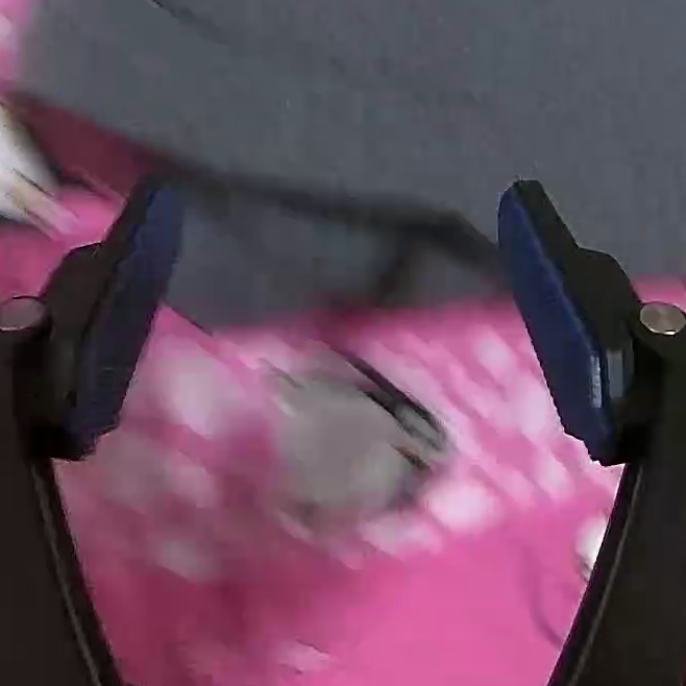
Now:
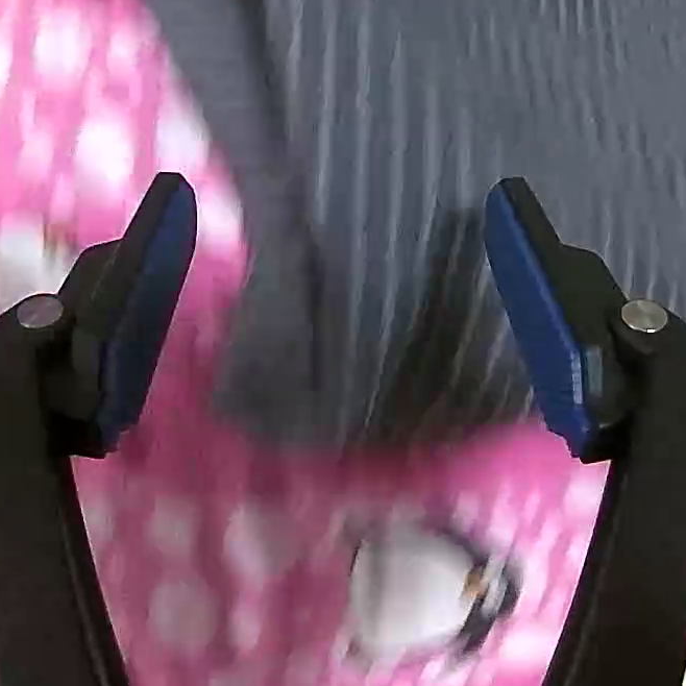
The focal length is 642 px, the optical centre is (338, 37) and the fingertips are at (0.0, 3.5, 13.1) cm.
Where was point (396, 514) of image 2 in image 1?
[329, 372]
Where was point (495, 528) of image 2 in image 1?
[423, 389]
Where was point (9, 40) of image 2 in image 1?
out of view
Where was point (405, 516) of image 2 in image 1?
[338, 375]
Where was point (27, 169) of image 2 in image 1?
out of view
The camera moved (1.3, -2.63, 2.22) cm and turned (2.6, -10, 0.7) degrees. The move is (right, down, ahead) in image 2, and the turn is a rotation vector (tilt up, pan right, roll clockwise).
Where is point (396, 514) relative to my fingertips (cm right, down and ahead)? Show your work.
Match in image 1: (329, 372)
Lens distortion: too large to triangulate
Estimated depth: about 13.8 cm
Right of the camera: about 1.6 cm
Down from the camera: about 12.9 cm
From the fingertips = (right, down, depth) - fingertips = (1.6, 12.9, 13.8) - (0.0, 3.5, 13.1) = (1.6, 9.4, 0.7) cm
Would the fingertips close on that exact spot? no
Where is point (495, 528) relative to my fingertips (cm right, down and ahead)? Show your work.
Match in image 1: (423, 389)
Lens distortion: too large to triangulate
Estimated depth: about 14.0 cm
Right of the camera: about 4.5 cm
Down from the camera: about 14.0 cm
From the fingertips = (right, down, depth) - fingertips = (4.5, 14.0, 14.0) - (0.0, 3.5, 13.1) = (4.5, 10.5, 0.9) cm
Would the fingertips close on that exact spot? no
